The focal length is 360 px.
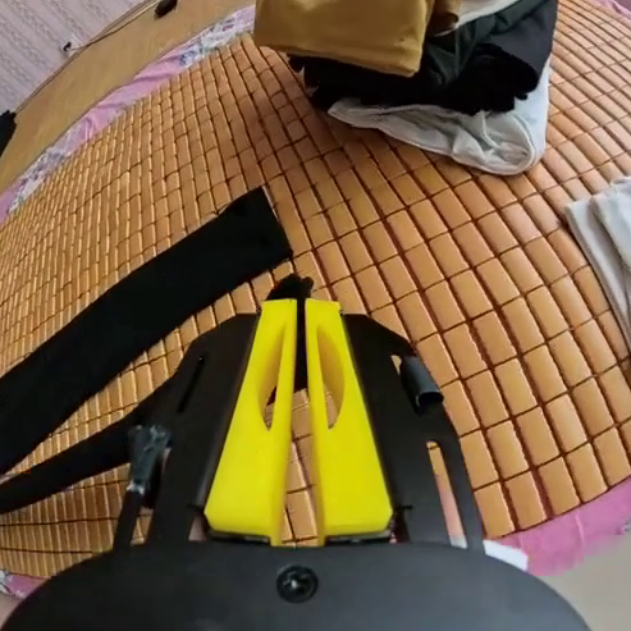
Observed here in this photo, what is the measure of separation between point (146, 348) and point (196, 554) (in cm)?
37.9

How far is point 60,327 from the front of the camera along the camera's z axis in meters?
0.477

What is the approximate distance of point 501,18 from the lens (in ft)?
0.825

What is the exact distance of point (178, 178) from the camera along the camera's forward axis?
47.7 centimetres

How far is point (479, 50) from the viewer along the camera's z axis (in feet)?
0.805

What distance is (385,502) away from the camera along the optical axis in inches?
2.44

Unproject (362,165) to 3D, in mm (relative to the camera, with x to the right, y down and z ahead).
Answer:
(52, -160, 366)

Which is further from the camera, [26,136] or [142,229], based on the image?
[26,136]

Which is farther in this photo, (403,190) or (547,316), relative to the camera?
(403,190)

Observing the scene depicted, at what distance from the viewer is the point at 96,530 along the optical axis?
1.098ft

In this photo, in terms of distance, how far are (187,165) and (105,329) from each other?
10.25 inches

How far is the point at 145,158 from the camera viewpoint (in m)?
0.530

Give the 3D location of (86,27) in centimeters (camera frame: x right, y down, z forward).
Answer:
(-102.8, -129.4, 109.6)

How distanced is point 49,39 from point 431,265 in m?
1.936

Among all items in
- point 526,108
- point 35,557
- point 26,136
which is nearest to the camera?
point 526,108

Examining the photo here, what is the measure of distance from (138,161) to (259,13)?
0.331 metres

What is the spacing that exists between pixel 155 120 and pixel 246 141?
0.264 meters

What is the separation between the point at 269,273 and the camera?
359mm

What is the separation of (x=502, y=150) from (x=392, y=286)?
168mm

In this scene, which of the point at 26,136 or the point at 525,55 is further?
the point at 26,136

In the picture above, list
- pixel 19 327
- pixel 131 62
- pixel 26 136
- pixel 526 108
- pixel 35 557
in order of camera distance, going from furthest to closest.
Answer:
pixel 26 136, pixel 131 62, pixel 19 327, pixel 35 557, pixel 526 108

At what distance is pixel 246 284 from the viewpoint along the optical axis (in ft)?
1.196

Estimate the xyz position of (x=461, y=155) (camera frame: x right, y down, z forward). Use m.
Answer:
(0.142, -0.152, 0.311)
